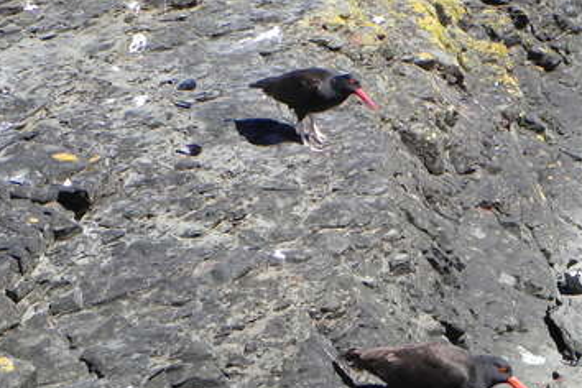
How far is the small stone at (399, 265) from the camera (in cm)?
829.7
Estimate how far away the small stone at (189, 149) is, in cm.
866.4
